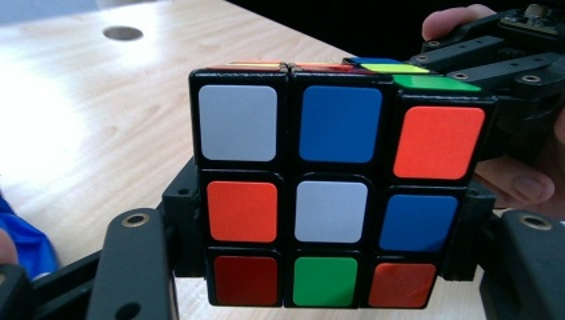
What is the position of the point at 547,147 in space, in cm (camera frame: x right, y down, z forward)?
(13.0, -0.6, 14.1)

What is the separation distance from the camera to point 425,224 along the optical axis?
67 mm

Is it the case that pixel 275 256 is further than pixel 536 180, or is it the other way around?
pixel 536 180

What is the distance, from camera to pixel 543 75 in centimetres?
11.6

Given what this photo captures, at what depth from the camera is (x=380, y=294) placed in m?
0.074

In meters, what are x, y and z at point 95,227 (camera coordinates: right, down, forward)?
(-0.124, 0.045, 0.191)

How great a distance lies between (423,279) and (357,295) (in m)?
0.017

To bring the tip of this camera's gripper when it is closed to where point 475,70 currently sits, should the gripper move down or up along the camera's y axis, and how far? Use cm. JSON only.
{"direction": "up", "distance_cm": 4.1}

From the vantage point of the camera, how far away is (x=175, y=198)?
0.233ft

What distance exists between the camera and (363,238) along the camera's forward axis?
0.069m

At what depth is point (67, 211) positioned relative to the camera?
0.641ft

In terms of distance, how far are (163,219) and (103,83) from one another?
0.300 meters

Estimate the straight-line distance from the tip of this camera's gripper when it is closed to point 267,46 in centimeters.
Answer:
38.8

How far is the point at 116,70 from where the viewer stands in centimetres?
32.8

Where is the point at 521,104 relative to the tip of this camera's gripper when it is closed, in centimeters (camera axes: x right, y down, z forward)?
(8.7, -2.4, 0.5)

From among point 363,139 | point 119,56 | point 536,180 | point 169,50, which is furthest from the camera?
point 169,50

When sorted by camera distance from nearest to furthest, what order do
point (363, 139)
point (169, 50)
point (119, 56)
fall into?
point (363, 139)
point (119, 56)
point (169, 50)

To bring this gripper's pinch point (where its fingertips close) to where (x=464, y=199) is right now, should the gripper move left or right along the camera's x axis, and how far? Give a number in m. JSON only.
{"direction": "right", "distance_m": 0.031}

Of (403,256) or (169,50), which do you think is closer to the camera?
(403,256)

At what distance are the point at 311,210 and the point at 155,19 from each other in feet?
1.600

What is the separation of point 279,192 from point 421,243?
0.036 meters

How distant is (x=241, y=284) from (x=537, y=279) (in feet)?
0.199

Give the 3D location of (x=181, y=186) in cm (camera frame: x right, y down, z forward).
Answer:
(-2.6, 0.7, 7.6)

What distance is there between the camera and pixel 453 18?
0.526ft

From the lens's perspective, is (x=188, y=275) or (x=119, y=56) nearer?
(x=188, y=275)

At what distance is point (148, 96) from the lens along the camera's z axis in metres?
0.303

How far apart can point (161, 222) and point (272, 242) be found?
27 mm
